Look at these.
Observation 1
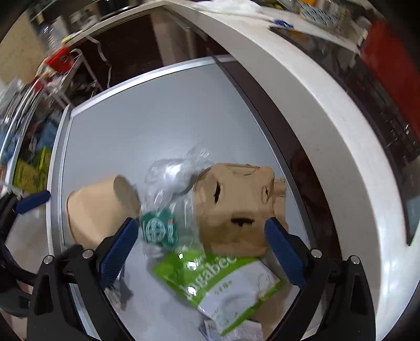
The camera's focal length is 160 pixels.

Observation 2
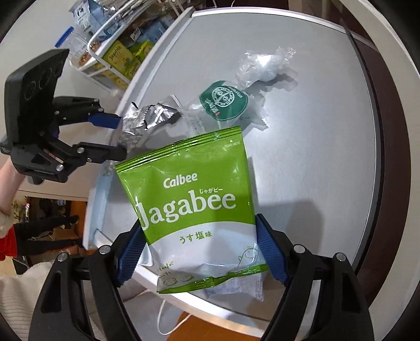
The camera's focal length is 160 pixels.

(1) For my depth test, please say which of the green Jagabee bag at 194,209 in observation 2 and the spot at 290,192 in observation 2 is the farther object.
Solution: That's the spot at 290,192 in observation 2.
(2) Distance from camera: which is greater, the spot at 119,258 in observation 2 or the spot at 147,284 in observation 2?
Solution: Looks like the spot at 147,284 in observation 2.
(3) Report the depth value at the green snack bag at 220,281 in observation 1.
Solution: 13.6 cm, roughly.
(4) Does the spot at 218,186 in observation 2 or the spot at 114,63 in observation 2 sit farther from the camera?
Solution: The spot at 114,63 in observation 2 sits farther back.
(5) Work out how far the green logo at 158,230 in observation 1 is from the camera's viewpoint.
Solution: Maybe 14.3 cm.
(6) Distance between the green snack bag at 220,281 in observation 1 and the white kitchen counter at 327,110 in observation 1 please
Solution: ~17.1 cm
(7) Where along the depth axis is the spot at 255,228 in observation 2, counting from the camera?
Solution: The depth is 10.6 cm.
